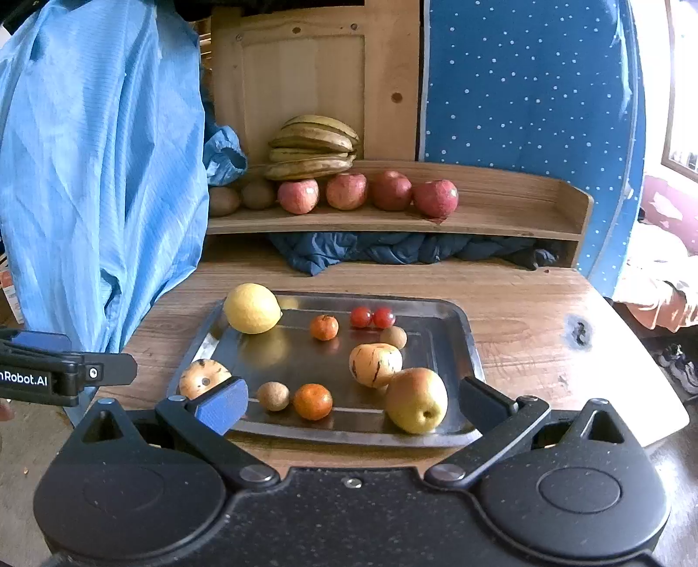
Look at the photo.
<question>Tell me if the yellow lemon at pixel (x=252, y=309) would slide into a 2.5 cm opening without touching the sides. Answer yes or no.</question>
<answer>No.</answer>
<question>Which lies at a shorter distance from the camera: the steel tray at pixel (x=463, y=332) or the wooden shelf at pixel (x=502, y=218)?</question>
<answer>steel tray</answer>
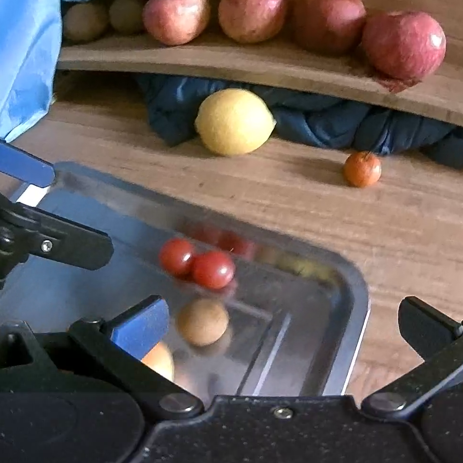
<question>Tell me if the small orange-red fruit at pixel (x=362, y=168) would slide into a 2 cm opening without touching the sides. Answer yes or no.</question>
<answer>No.</answer>
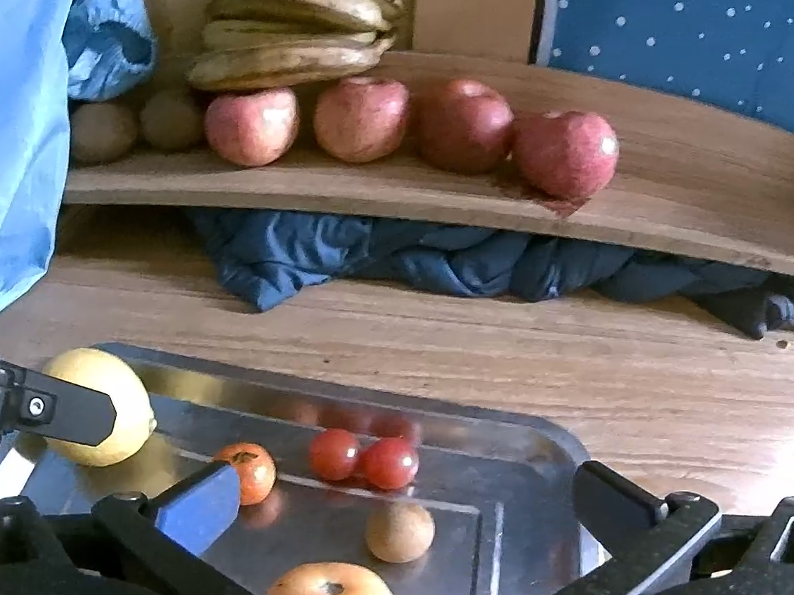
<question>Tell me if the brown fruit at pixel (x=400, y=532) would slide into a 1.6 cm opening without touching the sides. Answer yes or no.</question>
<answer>No.</answer>
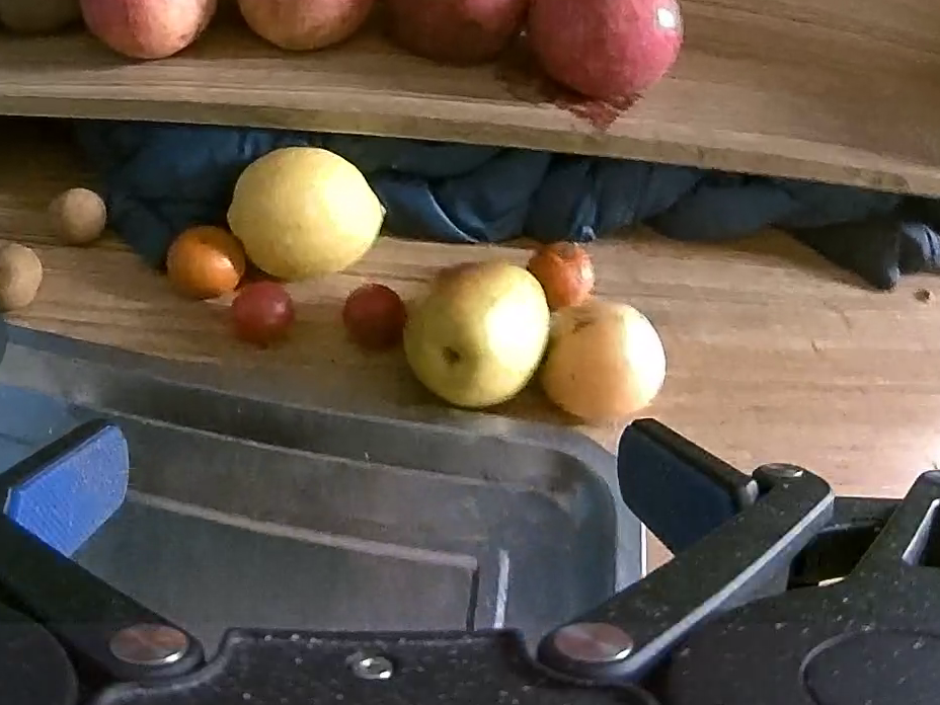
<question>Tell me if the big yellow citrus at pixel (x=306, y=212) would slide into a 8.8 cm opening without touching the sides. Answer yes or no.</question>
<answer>Yes.</answer>
